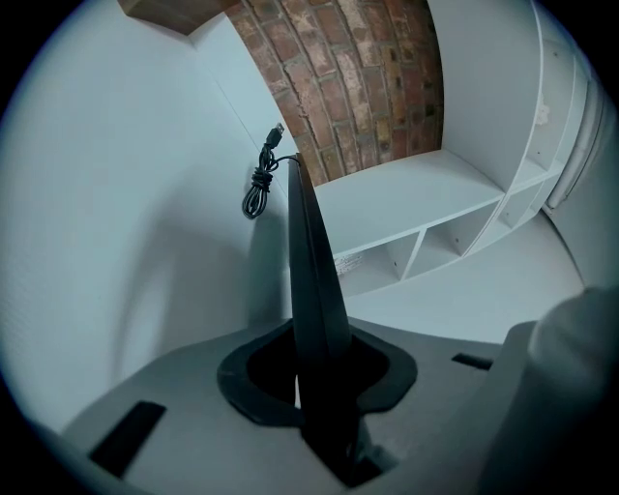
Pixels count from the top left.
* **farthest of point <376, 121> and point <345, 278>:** point <345, 278>
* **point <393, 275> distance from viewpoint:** 43.8 centimetres
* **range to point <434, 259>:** 41.4 centimetres
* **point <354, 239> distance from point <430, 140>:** 49.4 centimetres
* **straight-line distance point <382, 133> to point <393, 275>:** 44.2 centimetres
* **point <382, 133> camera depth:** 34.3 centimetres
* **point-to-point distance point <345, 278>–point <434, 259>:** 32.2 centimetres
